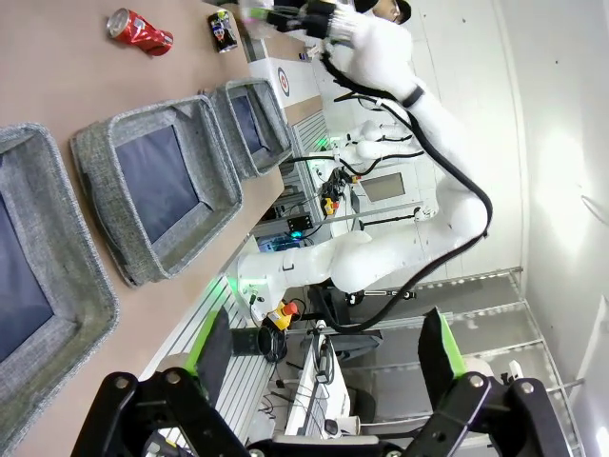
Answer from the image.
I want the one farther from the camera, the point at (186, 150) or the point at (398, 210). the point at (398, 210)
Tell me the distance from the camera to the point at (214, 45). around 77 centimetres
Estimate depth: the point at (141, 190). around 48 centimetres
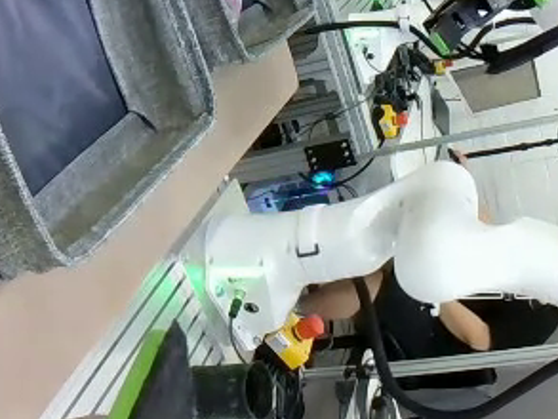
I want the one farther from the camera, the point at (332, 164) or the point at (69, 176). the point at (332, 164)
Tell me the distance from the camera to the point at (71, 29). around 57 centimetres
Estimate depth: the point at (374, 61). around 210 centimetres
